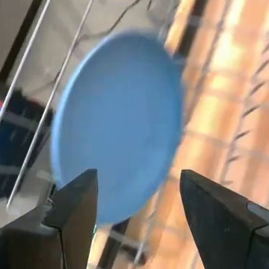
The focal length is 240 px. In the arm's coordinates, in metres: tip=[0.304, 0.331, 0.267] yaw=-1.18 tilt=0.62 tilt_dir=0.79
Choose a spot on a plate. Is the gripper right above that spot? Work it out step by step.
Plate: pixel (118, 123)
Where the gripper would land: (172, 186)
Error right in the picture ~ -0.040 m
Error up in the picture ~ 0.058 m
Picture right, in the arm's axes = (cos(yaw), sin(yaw)) = (cos(-1.18), sin(-1.18)) = (0.381, -0.925)
Picture up, in the arm's axes = (-sin(yaw), cos(yaw)) = (0.925, 0.381)
Move = error right * picture right + error up * picture up = -0.040 * (0.381, -0.925) + 0.058 * (0.925, 0.381) = (0.038, 0.059) m
New position = tip + move = (0.304, 0.331) + (0.038, 0.059) = (0.342, 0.390) m
Length of the move = sqrt(0.038**2 + 0.059**2) = 0.070 m
Lined up (within 0.02 m)? 0.070 >= 0.02, so no
